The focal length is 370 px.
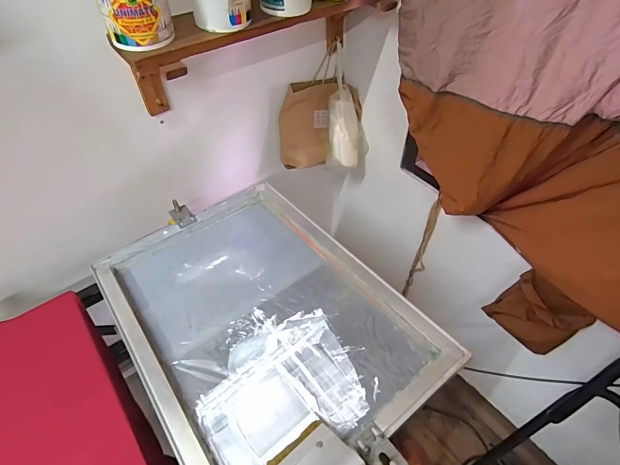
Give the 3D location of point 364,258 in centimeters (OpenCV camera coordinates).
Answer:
(22.9, 10.9, 155.3)

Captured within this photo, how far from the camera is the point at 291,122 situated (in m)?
1.11

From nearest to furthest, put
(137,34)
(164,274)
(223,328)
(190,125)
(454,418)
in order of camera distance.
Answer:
(137,34) → (223,328) → (164,274) → (190,125) → (454,418)

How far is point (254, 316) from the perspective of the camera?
0.74m

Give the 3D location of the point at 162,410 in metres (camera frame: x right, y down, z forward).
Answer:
(-0.235, 0.284, 0.597)

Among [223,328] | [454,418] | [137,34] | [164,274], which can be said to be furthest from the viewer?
[454,418]

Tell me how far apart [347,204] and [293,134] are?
479 mm

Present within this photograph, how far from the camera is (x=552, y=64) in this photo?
0.59 metres

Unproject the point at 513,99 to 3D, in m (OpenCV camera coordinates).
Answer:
(0.356, -0.233, 0.647)

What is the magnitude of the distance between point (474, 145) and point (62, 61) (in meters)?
0.85

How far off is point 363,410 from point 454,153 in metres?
0.54

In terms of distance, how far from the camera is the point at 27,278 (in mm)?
1012

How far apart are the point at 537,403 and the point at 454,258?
578 mm

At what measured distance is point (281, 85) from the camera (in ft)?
3.63

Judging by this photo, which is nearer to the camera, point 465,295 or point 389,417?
point 389,417

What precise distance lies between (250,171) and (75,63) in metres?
0.55

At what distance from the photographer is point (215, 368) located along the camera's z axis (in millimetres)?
671

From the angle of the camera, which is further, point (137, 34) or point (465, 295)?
point (465, 295)

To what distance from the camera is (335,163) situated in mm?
1227

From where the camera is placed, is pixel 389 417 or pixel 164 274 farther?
pixel 164 274

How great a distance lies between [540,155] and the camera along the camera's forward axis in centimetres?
72.2

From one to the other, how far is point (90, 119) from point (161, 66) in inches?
13.36

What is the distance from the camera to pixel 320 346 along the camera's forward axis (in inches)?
27.04
